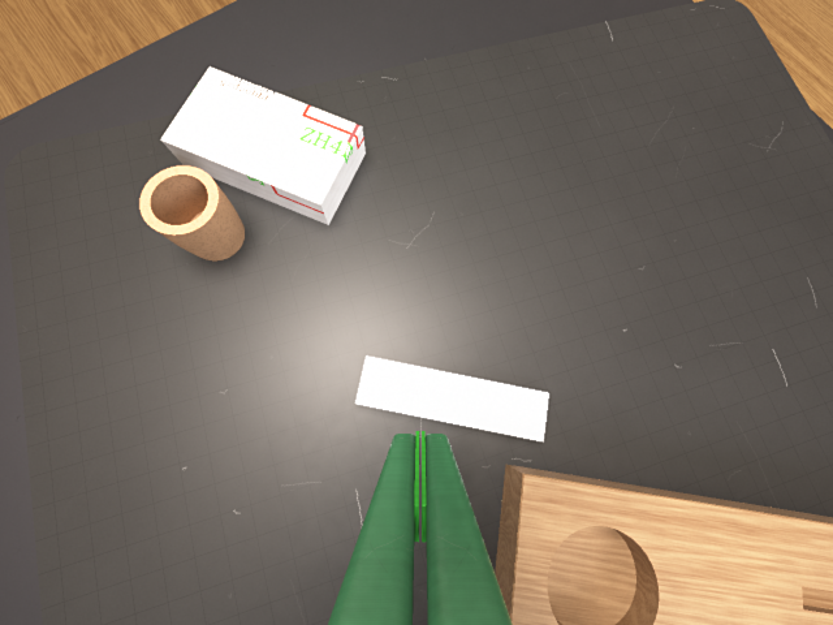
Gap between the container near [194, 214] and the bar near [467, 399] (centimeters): 8.0
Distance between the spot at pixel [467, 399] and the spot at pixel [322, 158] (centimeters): 12.6
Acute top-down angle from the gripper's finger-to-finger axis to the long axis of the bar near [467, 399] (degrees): 11
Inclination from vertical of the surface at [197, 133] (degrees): 90
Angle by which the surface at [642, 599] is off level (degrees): 90
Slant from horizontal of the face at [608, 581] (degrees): 0
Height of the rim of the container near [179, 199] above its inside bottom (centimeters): 2.7
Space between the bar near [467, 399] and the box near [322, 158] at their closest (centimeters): 6.8
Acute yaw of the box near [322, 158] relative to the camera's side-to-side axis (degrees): 23
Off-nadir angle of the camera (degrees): 14
